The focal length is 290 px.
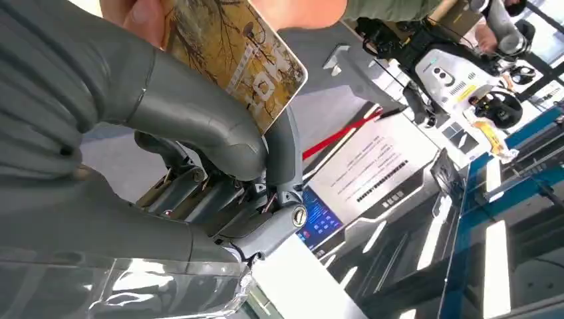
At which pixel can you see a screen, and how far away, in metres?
[320,215], 6.553 metres

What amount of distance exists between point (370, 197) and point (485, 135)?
4.87 meters

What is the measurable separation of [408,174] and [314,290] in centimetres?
370.3

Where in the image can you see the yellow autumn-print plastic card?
(233, 56)

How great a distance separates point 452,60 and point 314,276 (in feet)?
8.85

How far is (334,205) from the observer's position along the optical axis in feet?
21.49

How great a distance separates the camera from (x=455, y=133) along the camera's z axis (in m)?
5.63

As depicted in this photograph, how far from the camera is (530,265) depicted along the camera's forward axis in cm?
243.9

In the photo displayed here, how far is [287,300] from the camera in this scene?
301.8cm

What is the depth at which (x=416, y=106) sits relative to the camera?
1818mm

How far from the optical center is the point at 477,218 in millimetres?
3490

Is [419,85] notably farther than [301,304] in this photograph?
No

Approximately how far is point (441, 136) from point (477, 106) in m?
4.53

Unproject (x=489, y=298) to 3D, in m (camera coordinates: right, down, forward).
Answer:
(1.603, 1.064, 2.207)

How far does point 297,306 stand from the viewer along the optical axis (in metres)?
3.03

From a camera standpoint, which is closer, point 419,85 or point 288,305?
point 419,85

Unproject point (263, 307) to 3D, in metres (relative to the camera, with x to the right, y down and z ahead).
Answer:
(-0.195, 1.514, 2.975)

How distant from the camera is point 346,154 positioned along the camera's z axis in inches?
252.03

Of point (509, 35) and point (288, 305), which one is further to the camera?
point (288, 305)
